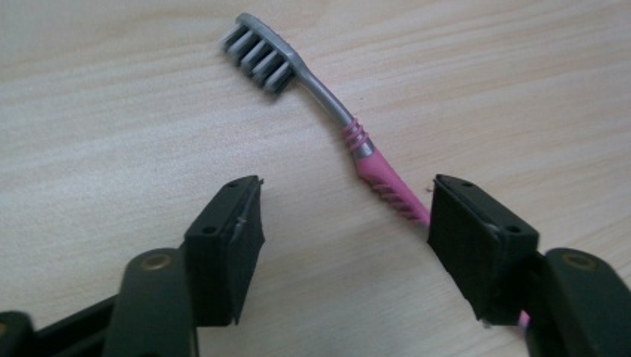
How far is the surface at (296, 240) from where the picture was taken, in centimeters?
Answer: ~12.2 cm
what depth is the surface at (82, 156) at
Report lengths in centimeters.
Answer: ~10.5 cm
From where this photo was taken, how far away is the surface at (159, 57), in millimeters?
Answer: ~116 mm
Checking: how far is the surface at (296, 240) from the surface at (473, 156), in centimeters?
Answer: ~9.3 cm
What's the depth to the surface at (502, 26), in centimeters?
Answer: ~16.7 cm
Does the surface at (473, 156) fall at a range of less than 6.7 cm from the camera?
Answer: no
